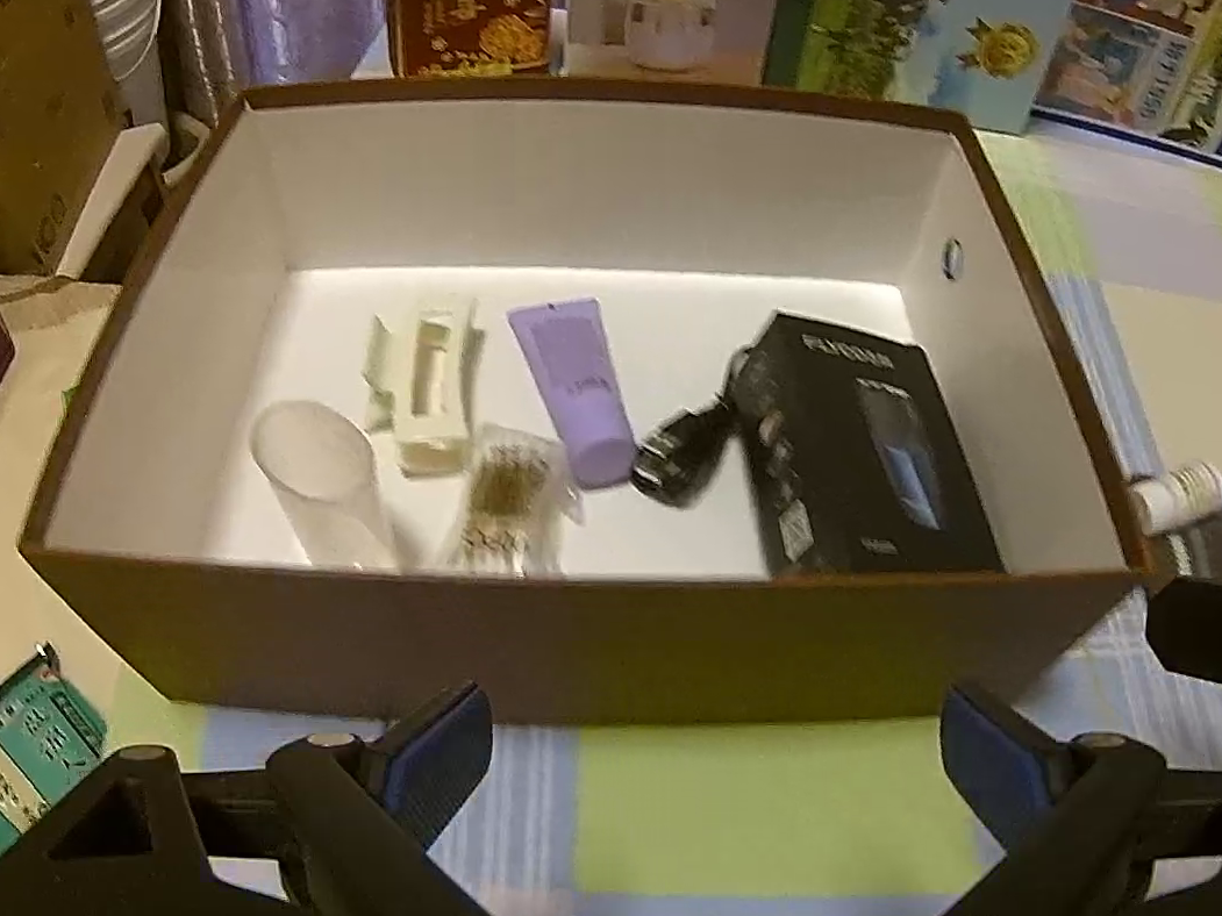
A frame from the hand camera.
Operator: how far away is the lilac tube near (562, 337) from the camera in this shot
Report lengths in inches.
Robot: 15.3 inches.
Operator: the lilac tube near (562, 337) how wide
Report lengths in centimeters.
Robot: 3.1 centimeters.
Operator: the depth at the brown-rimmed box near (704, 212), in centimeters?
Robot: 40.6 centimeters.
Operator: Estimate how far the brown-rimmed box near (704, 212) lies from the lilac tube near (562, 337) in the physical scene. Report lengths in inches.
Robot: 3.7 inches.
